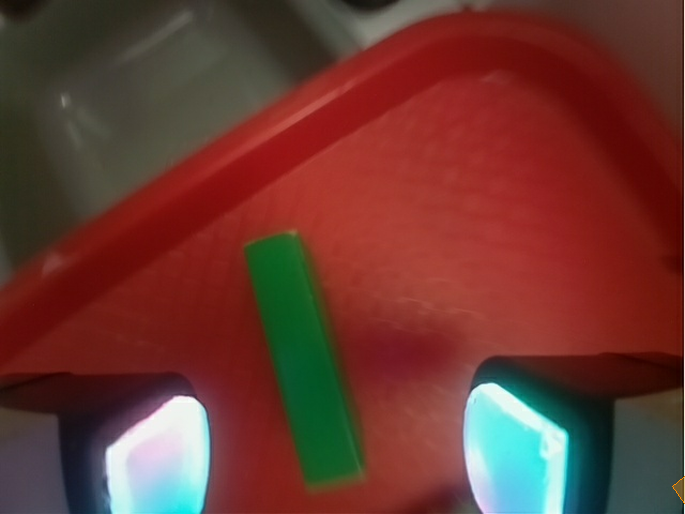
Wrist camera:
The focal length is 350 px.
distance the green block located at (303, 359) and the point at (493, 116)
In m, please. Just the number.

0.116

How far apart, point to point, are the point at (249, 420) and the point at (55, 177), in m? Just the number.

0.130

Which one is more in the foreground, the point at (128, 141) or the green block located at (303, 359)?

green block located at (303, 359)

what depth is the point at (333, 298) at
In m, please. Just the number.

0.129

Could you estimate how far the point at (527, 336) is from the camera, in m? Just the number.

0.124

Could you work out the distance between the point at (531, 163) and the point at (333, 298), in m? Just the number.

0.091

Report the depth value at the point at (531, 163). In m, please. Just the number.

0.131

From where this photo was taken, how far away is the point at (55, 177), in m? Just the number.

0.143

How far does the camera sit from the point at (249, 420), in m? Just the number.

0.125

